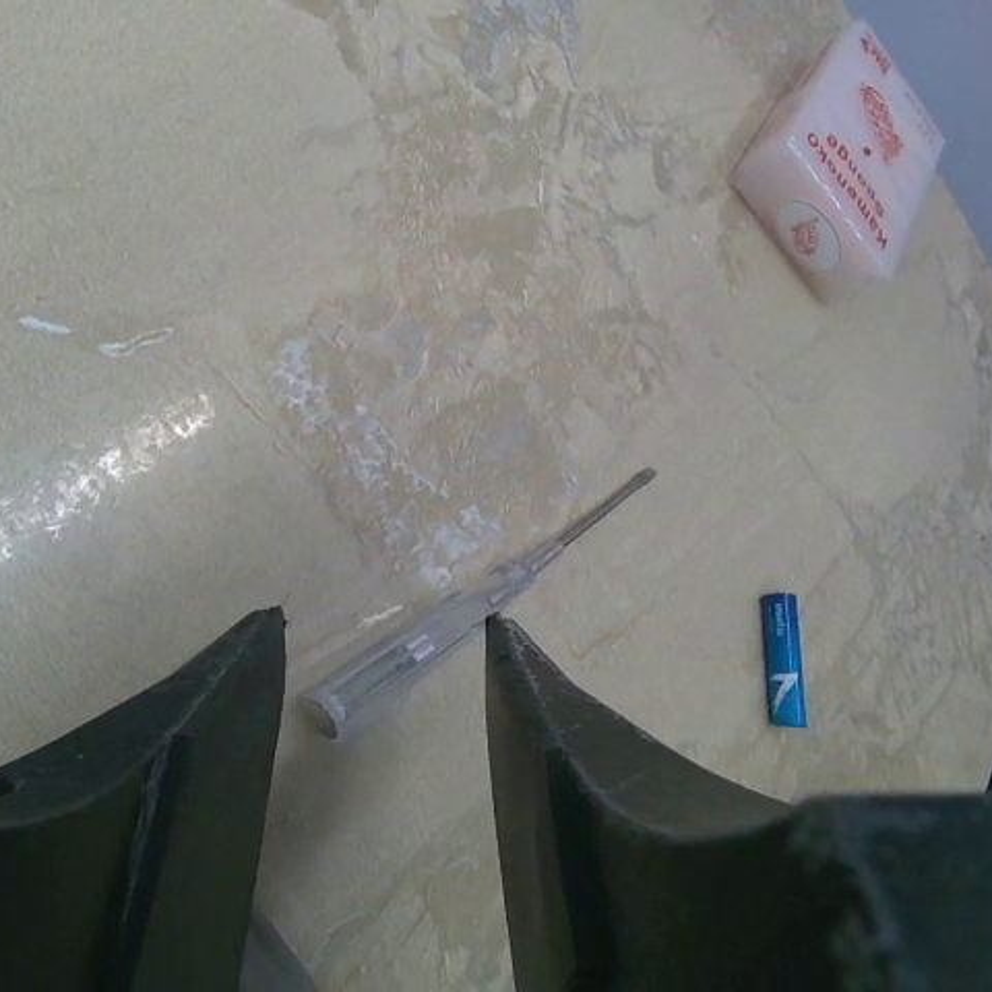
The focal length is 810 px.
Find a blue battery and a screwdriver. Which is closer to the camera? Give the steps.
Blue battery: pixel (782, 641), depth ~ 26.1 cm
Screwdriver: pixel (368, 680), depth ~ 19.0 cm
Depths: 19.0 < 26.1
Answer: screwdriver
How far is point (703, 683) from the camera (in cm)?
24.8
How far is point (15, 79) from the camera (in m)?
0.177
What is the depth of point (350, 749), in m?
0.185
